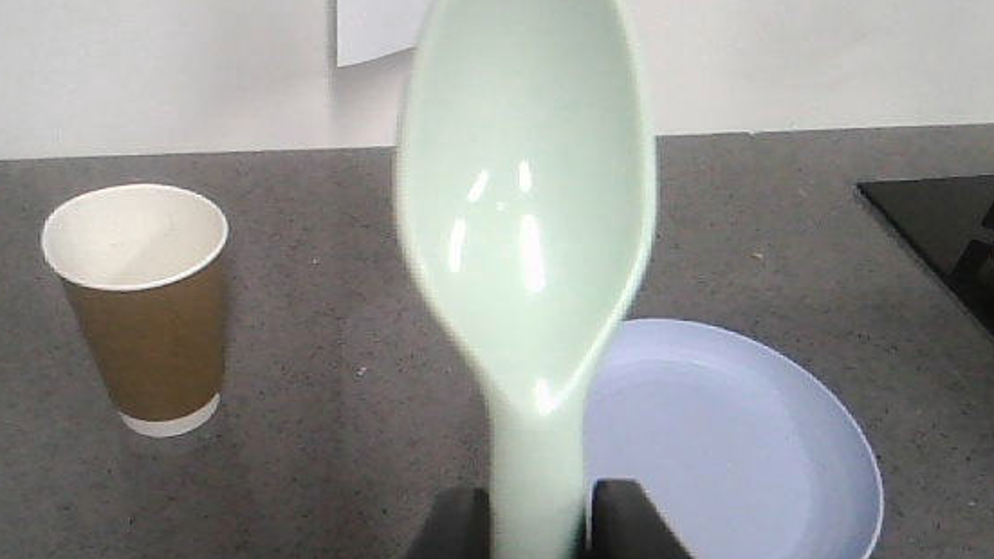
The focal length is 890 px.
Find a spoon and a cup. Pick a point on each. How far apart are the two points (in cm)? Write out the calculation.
Spoon: pixel (527, 183), depth ~ 14.0 cm
Cup: pixel (134, 249), depth ~ 50.5 cm
Gap across the image ~ 22.6 cm
Depth gap = 50.5 - 14.0 = 36.5 cm
Straight-line distance = sqrt(gap across the image**2 + depth gap**2) = sqrt(22.6**2 + 36.5**2) = 42.9 cm
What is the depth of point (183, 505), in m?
0.498
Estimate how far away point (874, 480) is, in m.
0.544
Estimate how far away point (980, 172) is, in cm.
91.2
